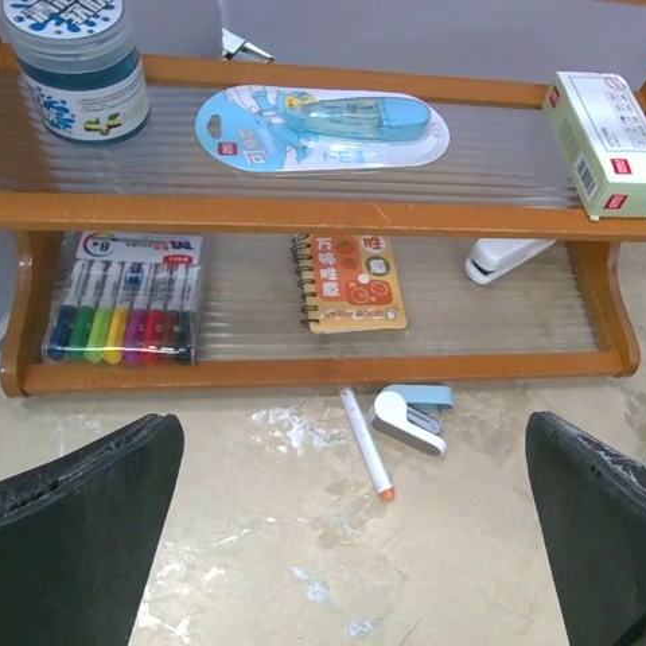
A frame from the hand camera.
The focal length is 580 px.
> Laying a cloth over one half of the frame, left or right, which half leaves the part of the wooden rack @ (2, 178) uncovered?
right
> If you had to point to where the wooden rack @ (2, 178) is, would you point left or right of centre?
left
